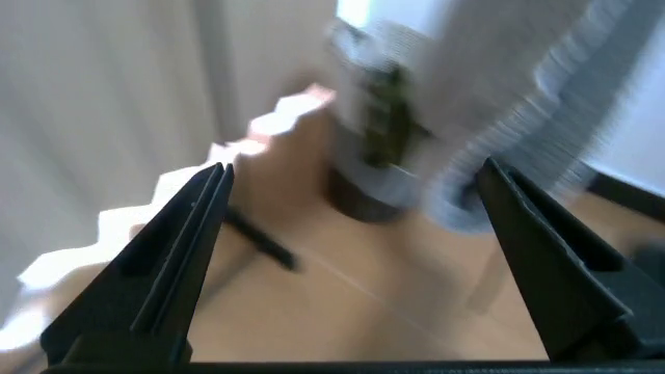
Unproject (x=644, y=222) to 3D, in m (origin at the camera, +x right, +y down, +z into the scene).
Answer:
(1.025, 0.117, 1.086)

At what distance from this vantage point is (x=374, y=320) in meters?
0.832

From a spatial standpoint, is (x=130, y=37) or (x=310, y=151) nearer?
(x=130, y=37)

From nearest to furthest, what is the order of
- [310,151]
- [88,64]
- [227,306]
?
1. [88,64]
2. [227,306]
3. [310,151]

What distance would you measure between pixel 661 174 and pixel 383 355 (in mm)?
1032

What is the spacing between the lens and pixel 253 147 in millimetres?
1235

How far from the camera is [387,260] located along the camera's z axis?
959 mm

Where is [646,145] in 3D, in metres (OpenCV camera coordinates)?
(0.967, -0.124, 1.019)

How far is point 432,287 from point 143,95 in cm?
89.0

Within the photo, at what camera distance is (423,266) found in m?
0.950

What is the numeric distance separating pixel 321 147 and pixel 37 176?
2.702 ft

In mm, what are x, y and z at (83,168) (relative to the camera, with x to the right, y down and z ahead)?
(-575, -42, 788)

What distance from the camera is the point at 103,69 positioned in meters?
0.710

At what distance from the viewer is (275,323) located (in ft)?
2.667

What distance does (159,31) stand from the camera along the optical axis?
2.579 ft

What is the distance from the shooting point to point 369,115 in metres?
0.773

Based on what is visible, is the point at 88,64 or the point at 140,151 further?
the point at 140,151

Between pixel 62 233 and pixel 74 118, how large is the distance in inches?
11.07

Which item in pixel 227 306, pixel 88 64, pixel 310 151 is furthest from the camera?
pixel 310 151

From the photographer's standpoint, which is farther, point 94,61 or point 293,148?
point 293,148

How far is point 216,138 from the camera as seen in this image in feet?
3.611

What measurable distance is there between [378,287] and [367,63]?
1.841 feet

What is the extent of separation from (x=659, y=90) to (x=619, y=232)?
0.428 m
